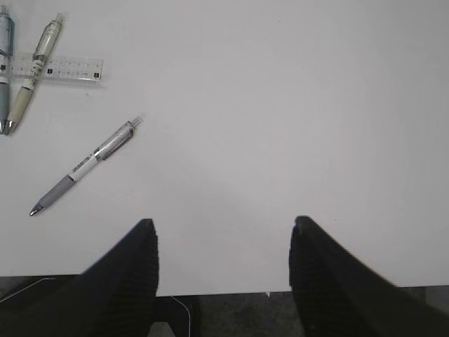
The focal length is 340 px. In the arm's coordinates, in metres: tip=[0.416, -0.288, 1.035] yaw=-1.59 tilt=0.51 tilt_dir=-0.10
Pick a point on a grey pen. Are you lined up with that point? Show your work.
Grey pen: at (7, 24)
Spot straight below the gripper: (207, 196)
Error right in the image ≈ -0.222 m
Error up in the image ≈ 0.193 m
Image right, in the arm's axes = (cos(yaw), sin(yaw)) = (cos(-1.59), sin(-1.59)) = (-0.019, -1.000)
Image up, in the arm's axes = (-sin(yaw), cos(yaw)) = (1.000, -0.019)
Move = error right × image right + error up × image up = -0.222 × (-0.019, -1.000) + 0.193 × (1.000, -0.019) = (0.197, 0.218) m
Target = tip + move = (0.416, -0.288) + (0.197, 0.218) = (0.613, -0.070) m
Distance to move = √(0.197² + 0.218²) = 0.294 m
Lined up (within 0.02 m)? 0.294 ≥ 0.02, so no
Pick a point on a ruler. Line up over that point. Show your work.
Ruler: at (61, 69)
Spot straight below the gripper: (207, 196)
Error right in the image ≈ -0.160 m
Error up in the image ≈ 0.141 m
Image right, in the arm's axes = (cos(yaw), sin(yaw)) = (cos(-1.59), sin(-1.59)) = (-0.019, -1.000)
Image up, in the arm's axes = (-sin(yaw), cos(yaw)) = (1.000, -0.019)
Move = error right × image right + error up × image up = -0.160 × (-0.019, -1.000) + 0.141 × (1.000, -0.019) = (0.144, 0.157) m
Target = tip + move = (0.416, -0.288) + (0.144, 0.157) = (0.560, -0.131) m
Distance to move = √(0.144² + 0.157²) = 0.213 m
Lined up before moving (within 0.02 m)? 0.213 ≥ 0.02, so no
